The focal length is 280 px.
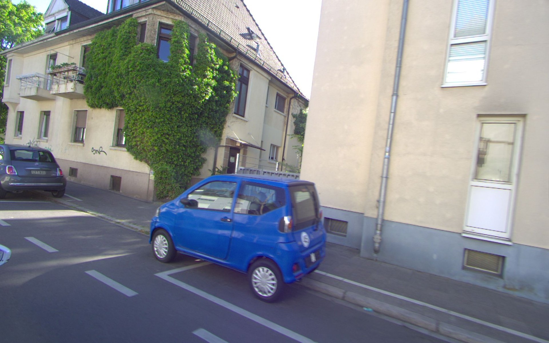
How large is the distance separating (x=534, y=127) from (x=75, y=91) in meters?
15.2

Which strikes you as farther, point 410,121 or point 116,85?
point 116,85

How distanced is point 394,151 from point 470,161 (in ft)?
4.41

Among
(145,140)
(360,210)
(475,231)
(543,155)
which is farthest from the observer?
(145,140)

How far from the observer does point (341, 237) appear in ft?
23.2

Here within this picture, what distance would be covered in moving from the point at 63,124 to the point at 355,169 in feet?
48.4

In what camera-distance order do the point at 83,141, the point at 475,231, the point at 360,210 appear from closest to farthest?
the point at 475,231 < the point at 360,210 < the point at 83,141

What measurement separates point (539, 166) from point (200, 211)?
18.6ft

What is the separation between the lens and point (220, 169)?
13148mm

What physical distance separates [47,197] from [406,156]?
1069 centimetres

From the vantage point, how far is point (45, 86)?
14.3 meters

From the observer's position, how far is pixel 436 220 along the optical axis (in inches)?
218

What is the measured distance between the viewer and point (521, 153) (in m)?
5.01

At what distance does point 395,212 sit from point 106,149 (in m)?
11.7

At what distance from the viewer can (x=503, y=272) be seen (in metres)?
5.05

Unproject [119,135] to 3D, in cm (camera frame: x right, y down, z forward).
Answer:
(-665, -178, 1202)

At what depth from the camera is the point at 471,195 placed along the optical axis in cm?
542

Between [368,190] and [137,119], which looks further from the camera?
[137,119]

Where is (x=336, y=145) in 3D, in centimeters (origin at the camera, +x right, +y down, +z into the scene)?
(157, -85, 727)

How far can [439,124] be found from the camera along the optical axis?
5.55m

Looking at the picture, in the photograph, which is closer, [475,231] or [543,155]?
[543,155]

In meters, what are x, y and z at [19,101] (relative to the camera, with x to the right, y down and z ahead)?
(-15.81, -4.62, 17.38)

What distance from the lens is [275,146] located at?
18016mm
